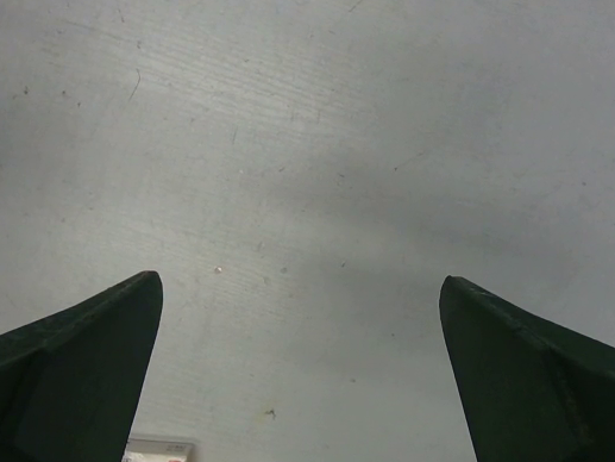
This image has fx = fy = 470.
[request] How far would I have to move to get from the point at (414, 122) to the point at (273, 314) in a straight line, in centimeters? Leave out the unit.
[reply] 15.3
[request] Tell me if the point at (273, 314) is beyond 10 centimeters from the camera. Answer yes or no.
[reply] yes
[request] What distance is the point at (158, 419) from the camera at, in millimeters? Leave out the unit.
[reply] 325
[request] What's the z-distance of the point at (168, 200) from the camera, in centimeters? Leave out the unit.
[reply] 29.8
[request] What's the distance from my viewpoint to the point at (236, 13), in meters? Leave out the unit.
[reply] 0.277
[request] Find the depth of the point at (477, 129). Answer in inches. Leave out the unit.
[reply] 11.3
